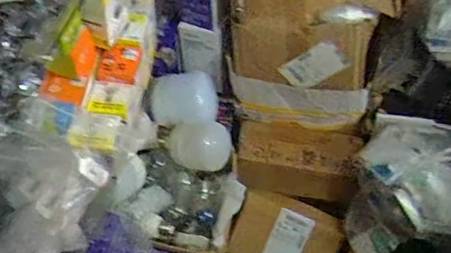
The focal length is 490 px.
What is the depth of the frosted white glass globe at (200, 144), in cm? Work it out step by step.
Edge pixels: (167, 146), (232, 146)
Real size ≈ 13.4 cm
Apparent size = 232 - 167 = 65 px
Distance from the camera = focal length × real size / apparent size = 490 × 13.4 / 65 = 101.0 cm
